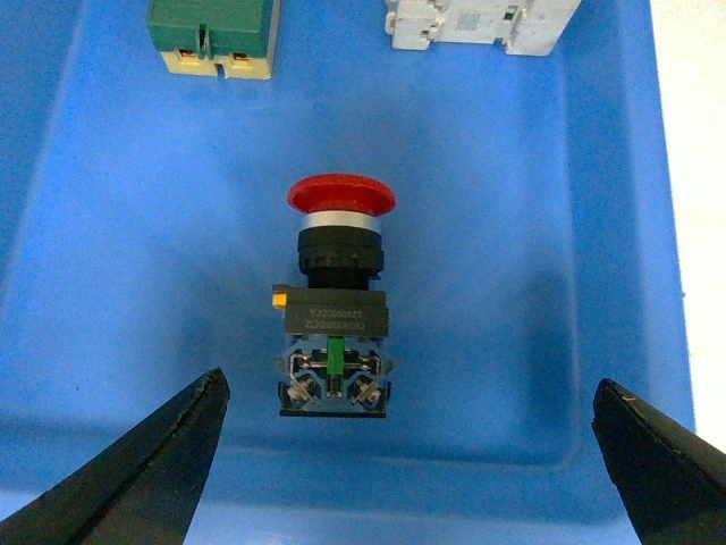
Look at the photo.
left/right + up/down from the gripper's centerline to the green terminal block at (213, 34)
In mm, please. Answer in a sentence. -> Lining up the fingers on the green terminal block at (213, 34) means moving them 65 mm to the left and 64 mm up.
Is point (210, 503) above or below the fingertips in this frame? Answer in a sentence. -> In the frame, point (210, 503) is below the fingertips.
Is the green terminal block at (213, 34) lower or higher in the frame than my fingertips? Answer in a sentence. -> The green terminal block at (213, 34) is higher in the frame.
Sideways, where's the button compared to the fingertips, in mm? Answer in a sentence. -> Lining my fingers up with the button takes a sideways move of 17 mm to the left.
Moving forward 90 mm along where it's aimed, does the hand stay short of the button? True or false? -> false
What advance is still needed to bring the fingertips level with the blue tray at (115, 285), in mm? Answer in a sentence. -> Looking down the gripper's axis, the fingertips are behind the blue tray by 69 mm.
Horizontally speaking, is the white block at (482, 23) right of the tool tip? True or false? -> true
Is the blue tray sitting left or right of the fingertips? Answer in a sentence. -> The lateral correction needed for the blue tray is to the left.
